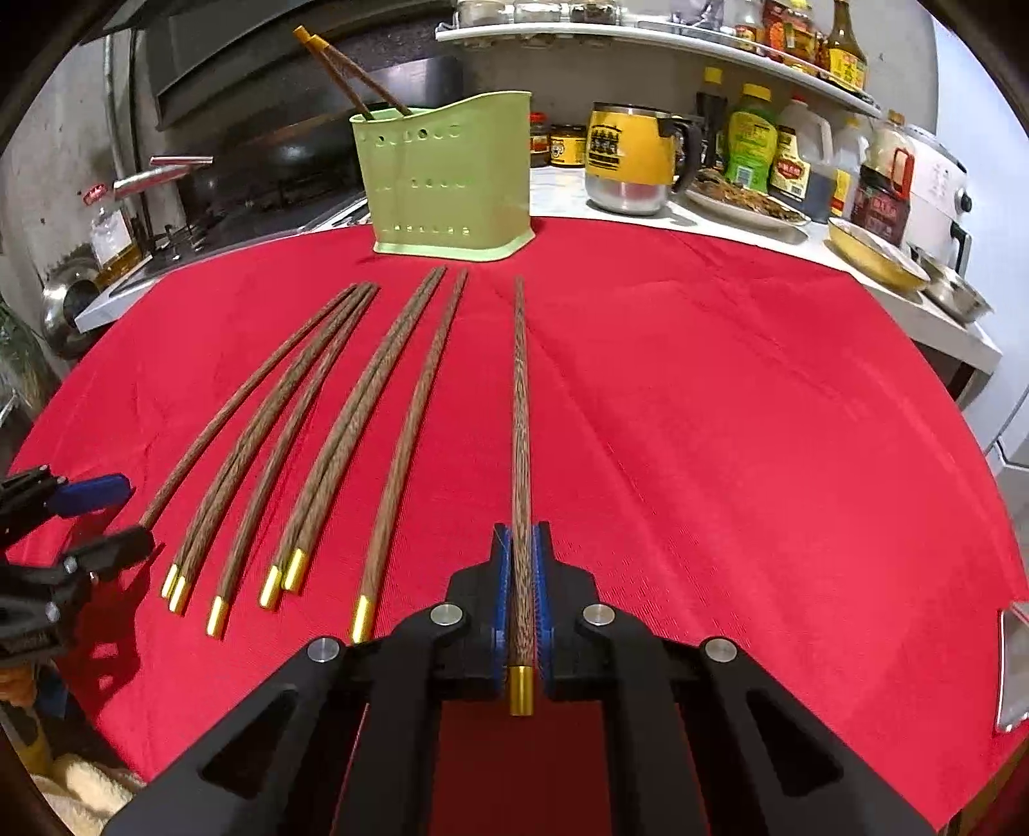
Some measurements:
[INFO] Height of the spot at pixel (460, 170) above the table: 7 cm
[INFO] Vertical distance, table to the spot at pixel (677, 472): 0 cm
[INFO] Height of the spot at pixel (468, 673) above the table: 5 cm
